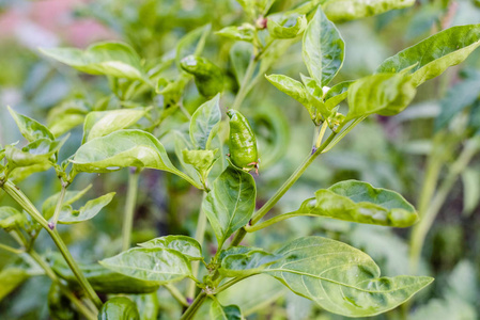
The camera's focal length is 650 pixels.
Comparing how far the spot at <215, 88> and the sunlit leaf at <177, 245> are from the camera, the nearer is the sunlit leaf at <177, 245>.
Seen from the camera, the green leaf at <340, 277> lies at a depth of 33.7 centimetres.
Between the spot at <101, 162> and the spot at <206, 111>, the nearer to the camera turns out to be the spot at <101, 162>.
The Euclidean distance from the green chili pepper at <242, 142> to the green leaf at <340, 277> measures 8.9 centimetres.
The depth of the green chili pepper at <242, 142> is 35.2 centimetres.
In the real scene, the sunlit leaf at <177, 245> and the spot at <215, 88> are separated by 12.6 centimetres, point to point.
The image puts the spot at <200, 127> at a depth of 37.7 centimetres.
